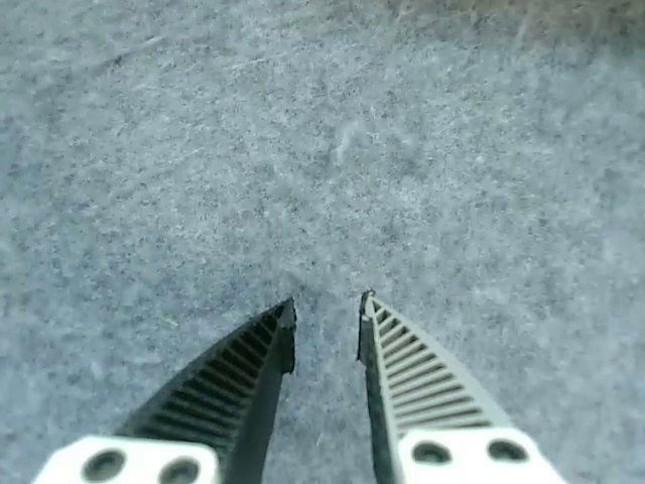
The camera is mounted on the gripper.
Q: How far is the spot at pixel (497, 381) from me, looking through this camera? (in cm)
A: roughly 13.2 cm
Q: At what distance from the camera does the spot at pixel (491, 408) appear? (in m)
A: roughly 0.086 m
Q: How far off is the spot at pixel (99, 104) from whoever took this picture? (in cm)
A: roughly 16.0 cm
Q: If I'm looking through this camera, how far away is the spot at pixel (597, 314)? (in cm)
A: roughly 13.4 cm
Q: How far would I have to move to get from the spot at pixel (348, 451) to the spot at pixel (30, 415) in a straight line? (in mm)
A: roughly 98 mm
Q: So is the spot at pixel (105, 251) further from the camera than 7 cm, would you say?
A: yes
